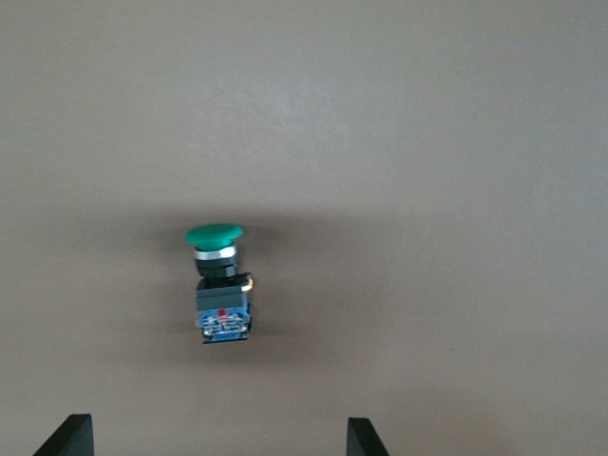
> Under 10 inches from my fingertips to the button at pixel 220,286?
yes
